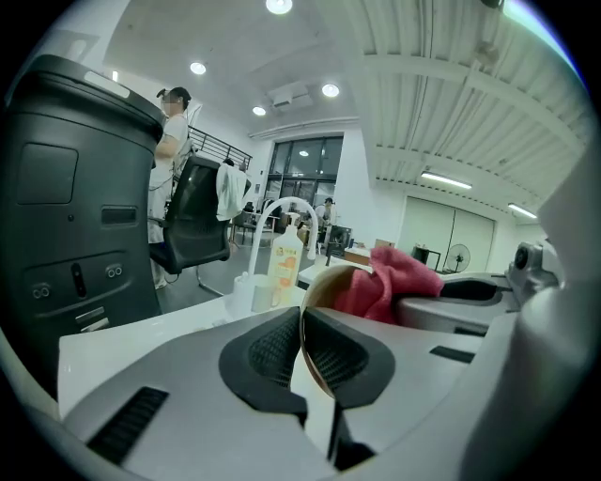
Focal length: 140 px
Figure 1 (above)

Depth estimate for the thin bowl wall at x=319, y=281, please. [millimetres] approximately 125 mm
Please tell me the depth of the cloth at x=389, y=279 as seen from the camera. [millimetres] approximately 114 mm
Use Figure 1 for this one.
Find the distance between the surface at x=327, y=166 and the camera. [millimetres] approximately 5152 mm
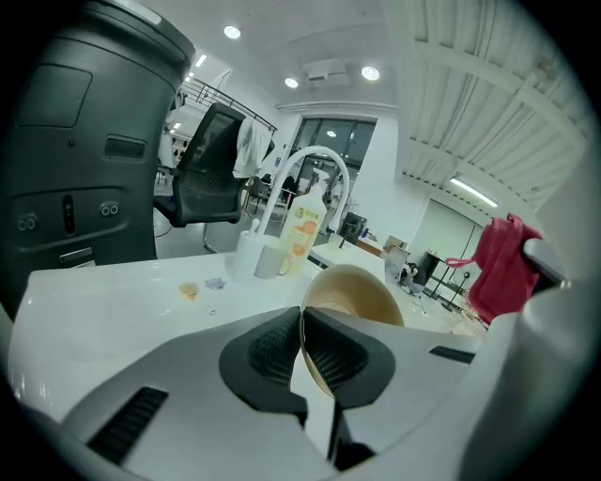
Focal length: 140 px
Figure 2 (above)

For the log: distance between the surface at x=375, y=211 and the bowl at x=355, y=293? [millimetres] approximately 4876 mm
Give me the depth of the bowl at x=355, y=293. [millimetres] approximately 143 mm
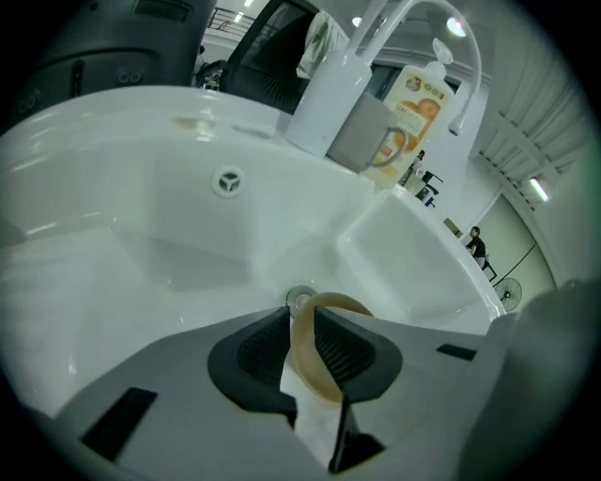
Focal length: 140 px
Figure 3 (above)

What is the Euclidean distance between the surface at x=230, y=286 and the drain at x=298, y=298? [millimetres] approximately 99 mm
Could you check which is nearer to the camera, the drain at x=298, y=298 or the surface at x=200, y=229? the surface at x=200, y=229
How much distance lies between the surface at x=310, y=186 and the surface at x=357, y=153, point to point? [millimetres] approximately 78 mm
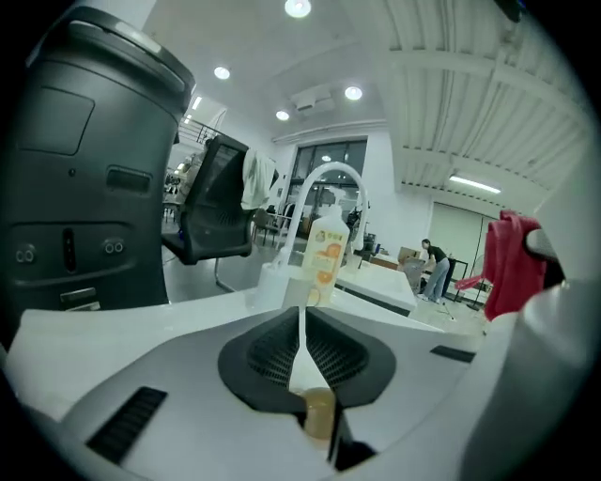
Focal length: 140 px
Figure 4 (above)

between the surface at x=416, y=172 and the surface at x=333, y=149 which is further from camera the surface at x=333, y=149
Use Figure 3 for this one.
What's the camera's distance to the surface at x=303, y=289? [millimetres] approximately 214 mm
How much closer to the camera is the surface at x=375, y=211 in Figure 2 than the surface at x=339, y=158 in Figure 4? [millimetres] 917 mm
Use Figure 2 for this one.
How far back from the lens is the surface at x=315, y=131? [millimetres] approximately 5154 mm
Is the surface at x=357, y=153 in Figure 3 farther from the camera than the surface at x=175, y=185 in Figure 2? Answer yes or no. no
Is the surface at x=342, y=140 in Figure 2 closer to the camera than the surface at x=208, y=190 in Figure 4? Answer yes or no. no
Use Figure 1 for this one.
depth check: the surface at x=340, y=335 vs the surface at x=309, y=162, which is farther the surface at x=309, y=162
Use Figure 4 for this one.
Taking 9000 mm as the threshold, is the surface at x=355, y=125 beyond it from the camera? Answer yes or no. no
